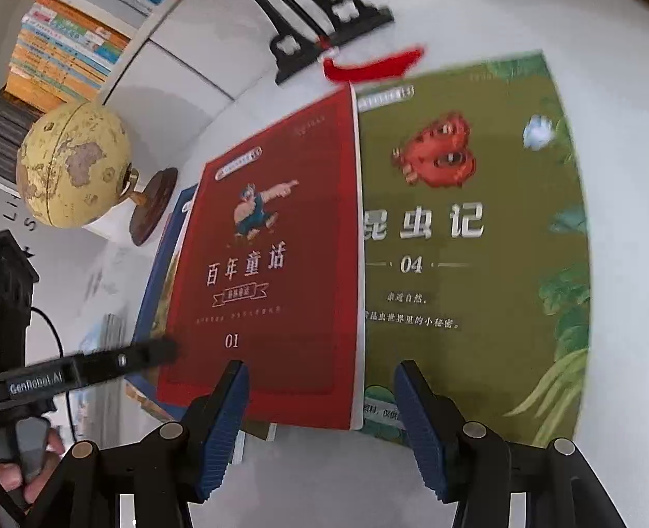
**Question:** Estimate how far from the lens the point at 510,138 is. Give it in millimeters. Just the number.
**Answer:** 134

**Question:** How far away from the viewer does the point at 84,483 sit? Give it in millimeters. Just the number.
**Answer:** 45

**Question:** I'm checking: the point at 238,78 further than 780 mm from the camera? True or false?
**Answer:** False.

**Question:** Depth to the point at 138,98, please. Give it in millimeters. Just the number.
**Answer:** 392

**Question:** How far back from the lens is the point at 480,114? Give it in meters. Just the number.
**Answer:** 0.150

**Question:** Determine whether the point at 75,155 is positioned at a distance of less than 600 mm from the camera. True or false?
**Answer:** True.

